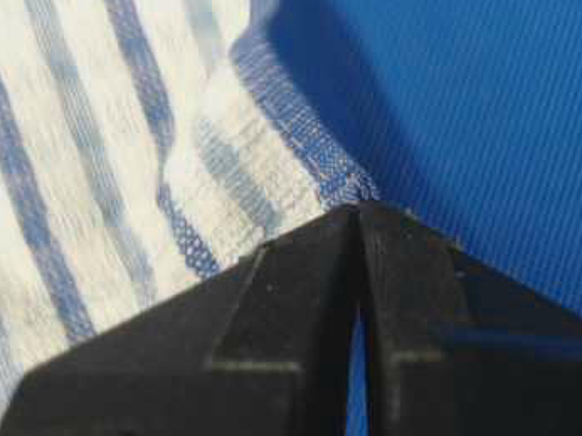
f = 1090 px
farthest of point (95, 404) and point (111, 54)	Point (111, 54)
farthest of point (184, 91) and point (217, 317)	Point (184, 91)
farthest of point (160, 322) and point (547, 260)	Point (547, 260)
point (461, 223) z distance from camera	19.1 centimetres
